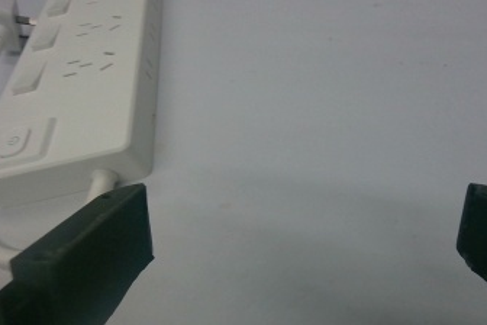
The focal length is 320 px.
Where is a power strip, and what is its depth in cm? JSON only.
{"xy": [70, 126], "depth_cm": 16.7}
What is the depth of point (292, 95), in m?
0.196
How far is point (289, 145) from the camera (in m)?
0.175
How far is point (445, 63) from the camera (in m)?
0.196
